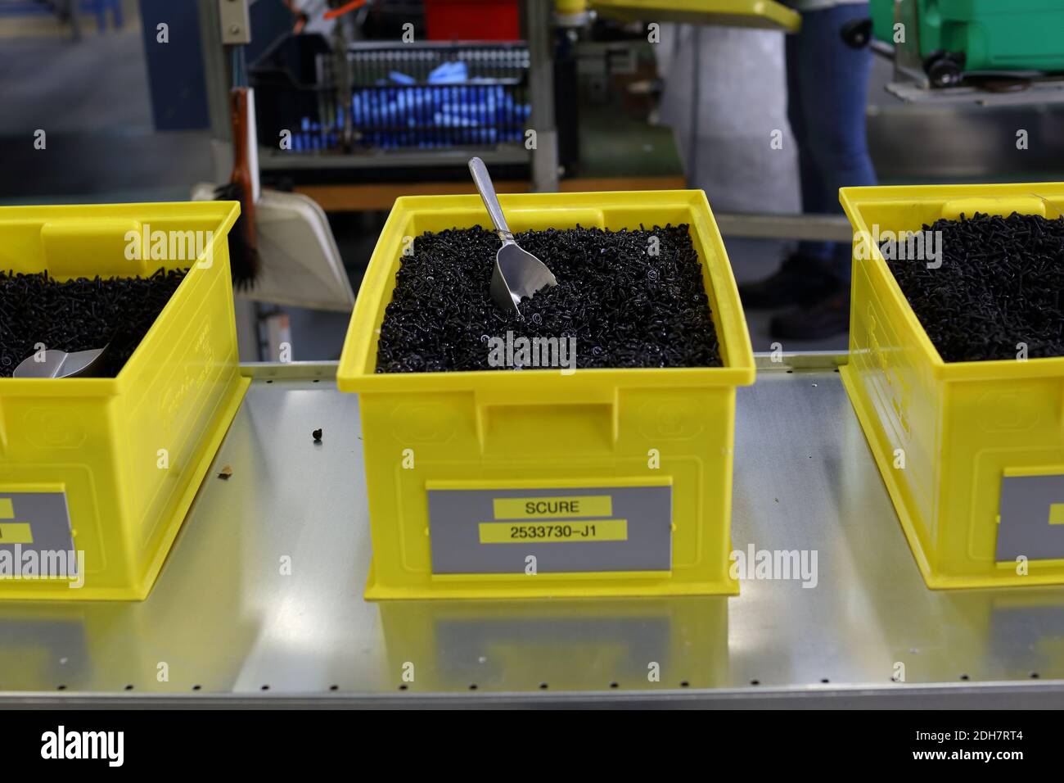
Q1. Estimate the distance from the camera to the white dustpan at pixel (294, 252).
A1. 160.8 centimetres.

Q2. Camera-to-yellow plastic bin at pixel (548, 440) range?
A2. 95.7 centimetres.

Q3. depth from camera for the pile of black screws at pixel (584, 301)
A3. 104.2 centimetres.

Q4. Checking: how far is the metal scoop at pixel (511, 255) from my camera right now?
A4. 106.4 centimetres.

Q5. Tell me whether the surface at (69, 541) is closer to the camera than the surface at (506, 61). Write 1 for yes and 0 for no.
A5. 1

